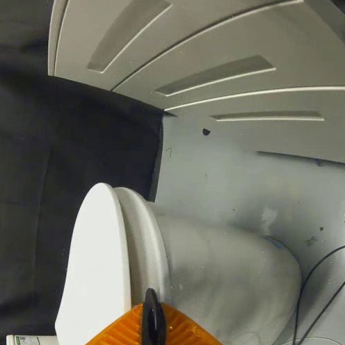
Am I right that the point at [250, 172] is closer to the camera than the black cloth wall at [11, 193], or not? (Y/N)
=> Y
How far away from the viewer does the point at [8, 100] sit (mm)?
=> 831 mm
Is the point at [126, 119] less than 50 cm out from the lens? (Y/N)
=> N
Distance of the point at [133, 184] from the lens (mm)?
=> 1182 mm
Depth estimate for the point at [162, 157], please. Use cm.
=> 116.5 cm
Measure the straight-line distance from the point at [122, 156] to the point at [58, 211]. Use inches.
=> 17.8 in
